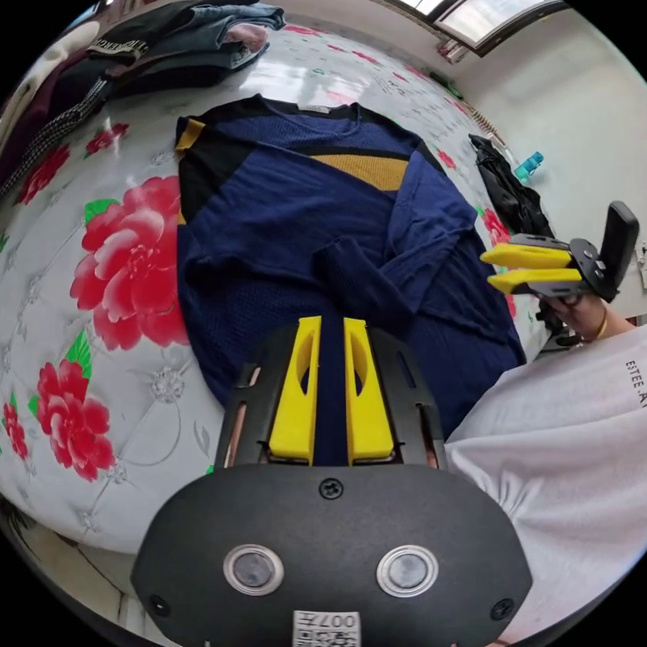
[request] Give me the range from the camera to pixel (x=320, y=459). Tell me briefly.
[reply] Around 17.1 centimeters.
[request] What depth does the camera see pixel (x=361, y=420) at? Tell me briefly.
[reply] 6.9 centimeters.
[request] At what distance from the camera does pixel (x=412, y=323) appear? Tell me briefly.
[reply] Somewhere near 23.6 centimeters.
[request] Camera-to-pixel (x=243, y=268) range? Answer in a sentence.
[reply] Its depth is about 17.4 centimeters.
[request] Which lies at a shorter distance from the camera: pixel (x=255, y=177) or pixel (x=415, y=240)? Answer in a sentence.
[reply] Pixel (x=255, y=177) is closest.
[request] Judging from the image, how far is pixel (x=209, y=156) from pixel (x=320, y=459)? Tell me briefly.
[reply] Roughly 32.4 centimeters.
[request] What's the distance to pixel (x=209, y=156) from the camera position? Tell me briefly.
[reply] 17.7 centimeters or so.
